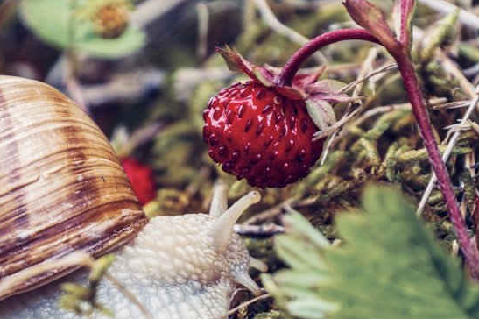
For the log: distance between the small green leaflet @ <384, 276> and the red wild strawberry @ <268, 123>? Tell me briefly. About 1.2 inches apart.
